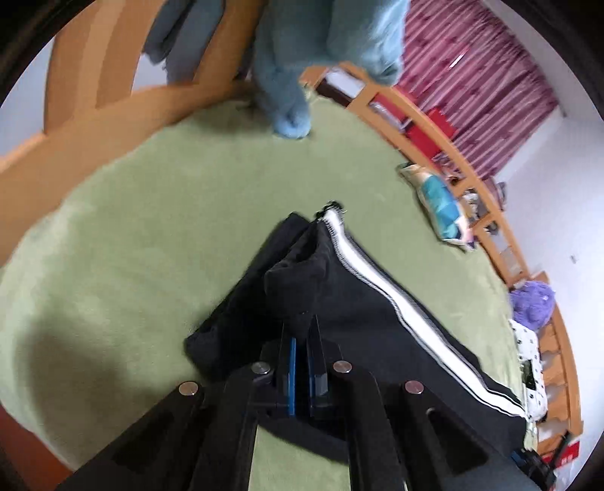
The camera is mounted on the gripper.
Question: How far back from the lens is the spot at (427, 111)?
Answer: 1585 millimeters

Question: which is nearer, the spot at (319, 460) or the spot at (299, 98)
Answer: The spot at (319, 460)

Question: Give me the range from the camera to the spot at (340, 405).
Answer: 62 millimeters

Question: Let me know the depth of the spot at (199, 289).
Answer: 165 millimeters

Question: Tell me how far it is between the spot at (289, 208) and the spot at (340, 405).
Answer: 254 millimeters

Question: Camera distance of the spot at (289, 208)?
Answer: 289 millimeters

